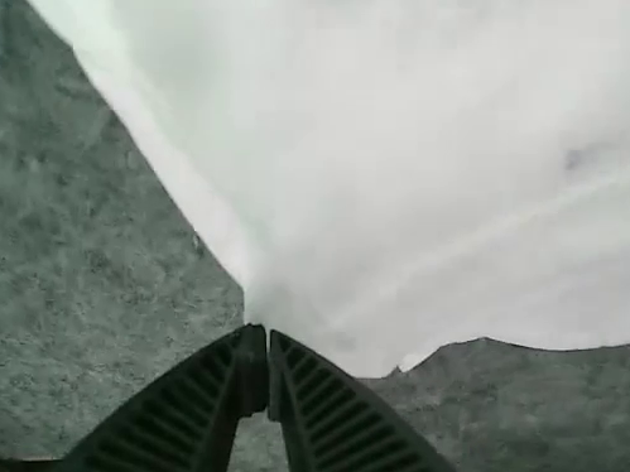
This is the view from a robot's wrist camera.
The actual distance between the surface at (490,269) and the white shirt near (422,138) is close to 2 inches.
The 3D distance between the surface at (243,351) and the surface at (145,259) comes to 3 inches.
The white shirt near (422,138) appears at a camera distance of 6 inches.
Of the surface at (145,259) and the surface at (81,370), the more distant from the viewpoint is the surface at (81,370).
